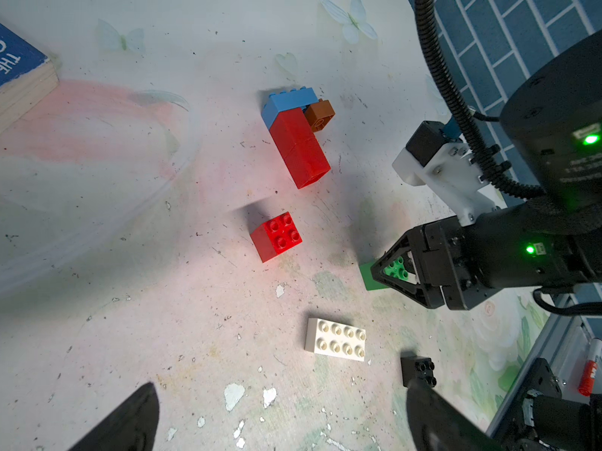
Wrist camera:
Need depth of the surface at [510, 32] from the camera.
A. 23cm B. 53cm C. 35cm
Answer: B
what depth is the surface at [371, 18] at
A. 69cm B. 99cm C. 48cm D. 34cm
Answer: C
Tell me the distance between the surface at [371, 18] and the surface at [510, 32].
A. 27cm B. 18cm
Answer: A
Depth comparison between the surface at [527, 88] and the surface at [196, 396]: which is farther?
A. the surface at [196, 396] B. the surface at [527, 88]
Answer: A
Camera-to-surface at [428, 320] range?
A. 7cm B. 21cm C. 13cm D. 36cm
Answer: D
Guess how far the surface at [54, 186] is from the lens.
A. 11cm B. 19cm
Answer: B
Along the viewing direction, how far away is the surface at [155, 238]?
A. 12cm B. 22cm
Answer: B
